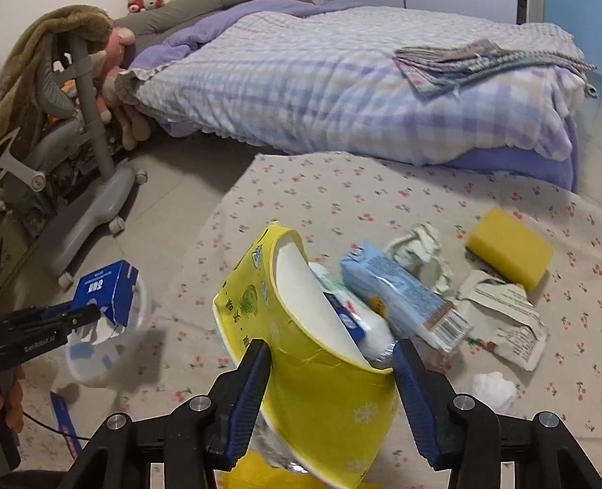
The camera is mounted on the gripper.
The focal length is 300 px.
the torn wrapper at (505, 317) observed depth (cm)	21.0
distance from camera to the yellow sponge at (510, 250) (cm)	23.6
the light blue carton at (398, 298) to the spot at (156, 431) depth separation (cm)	14.8
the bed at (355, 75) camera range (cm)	44.0
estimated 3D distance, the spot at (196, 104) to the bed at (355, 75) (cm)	57.1
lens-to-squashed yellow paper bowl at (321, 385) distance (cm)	10.7
